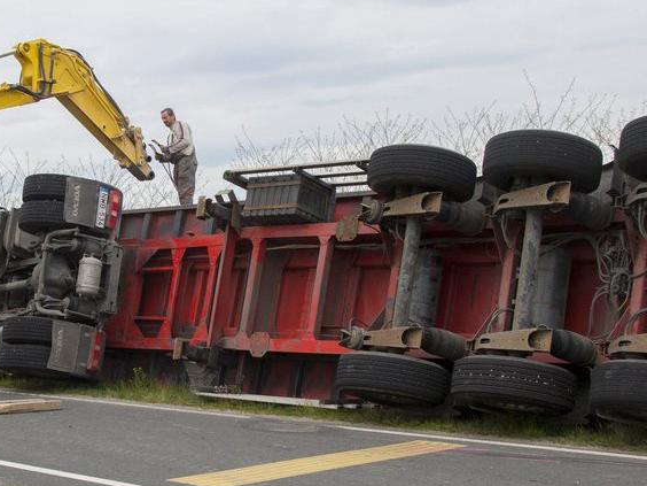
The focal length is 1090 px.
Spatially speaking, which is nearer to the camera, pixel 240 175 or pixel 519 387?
pixel 519 387

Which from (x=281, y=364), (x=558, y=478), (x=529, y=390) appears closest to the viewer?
(x=558, y=478)

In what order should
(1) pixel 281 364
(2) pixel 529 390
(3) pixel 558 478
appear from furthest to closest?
(1) pixel 281 364, (2) pixel 529 390, (3) pixel 558 478

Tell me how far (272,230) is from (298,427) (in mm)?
2882

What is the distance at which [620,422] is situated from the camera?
8.69 metres

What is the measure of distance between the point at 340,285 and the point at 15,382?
469 centimetres

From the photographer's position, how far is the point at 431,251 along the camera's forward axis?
10.7 meters

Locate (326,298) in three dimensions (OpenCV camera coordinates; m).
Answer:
(0.02, 0.58, 11.41)

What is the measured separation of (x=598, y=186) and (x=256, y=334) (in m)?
3.75

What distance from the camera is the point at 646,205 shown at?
8853 mm

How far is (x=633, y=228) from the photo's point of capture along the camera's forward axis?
365 inches

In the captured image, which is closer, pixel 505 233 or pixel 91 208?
pixel 505 233

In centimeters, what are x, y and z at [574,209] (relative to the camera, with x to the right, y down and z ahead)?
(205, -27, 935)

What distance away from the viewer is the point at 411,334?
9419 millimetres

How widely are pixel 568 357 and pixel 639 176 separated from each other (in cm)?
153

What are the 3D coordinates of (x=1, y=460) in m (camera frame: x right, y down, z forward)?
(-2.27, 1.53, 7.45)

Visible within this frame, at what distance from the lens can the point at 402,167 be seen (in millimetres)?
9950

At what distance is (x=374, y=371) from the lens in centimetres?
935

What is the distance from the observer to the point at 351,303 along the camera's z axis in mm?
11486

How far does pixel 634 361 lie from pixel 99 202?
22.3 feet

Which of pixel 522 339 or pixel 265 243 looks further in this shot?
pixel 265 243

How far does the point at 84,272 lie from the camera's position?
40.3ft

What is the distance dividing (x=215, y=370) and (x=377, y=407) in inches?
81.2
